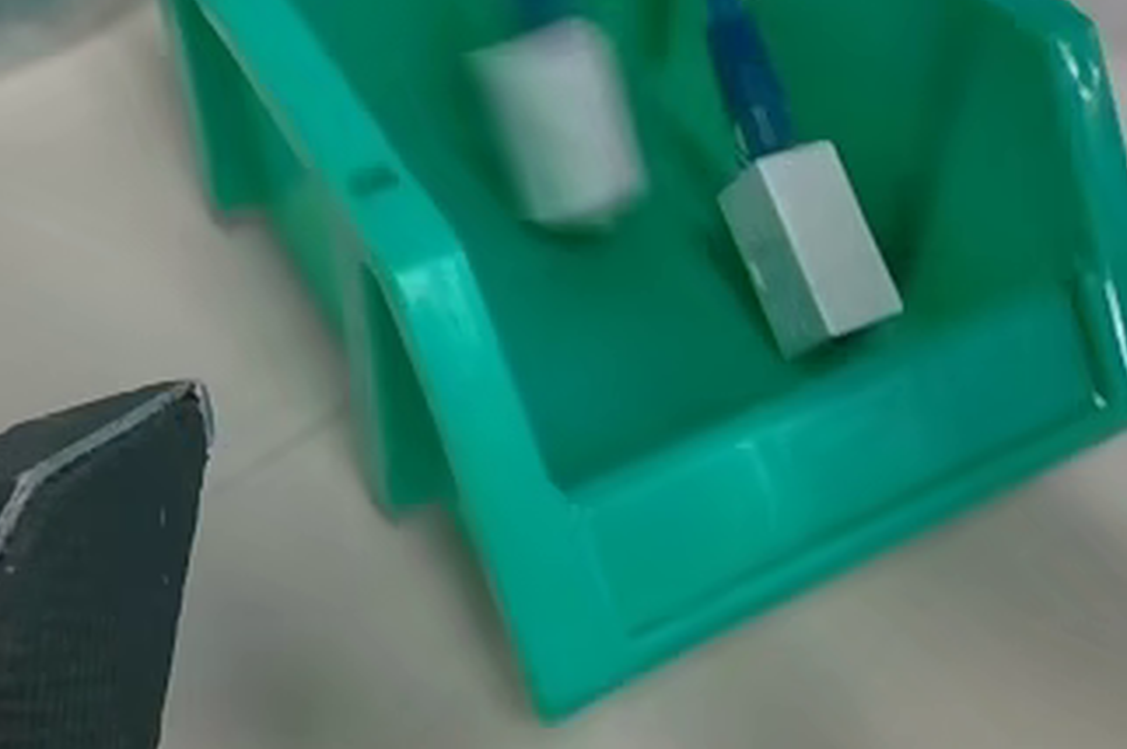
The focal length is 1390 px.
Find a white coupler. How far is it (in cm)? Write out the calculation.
Pixel: (813, 243)
Edges: (769, 154), (844, 335)
Size in pixels = √((844 - 769)² + (335 - 154)²) = 196 px
True size ≈ 3.4 cm
Distance = focal length × true size / size in pixels = 1390 × 3.4 / 196 = 24.1 cm
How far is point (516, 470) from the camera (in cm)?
17.9
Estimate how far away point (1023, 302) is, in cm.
20.7
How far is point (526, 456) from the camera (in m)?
0.179
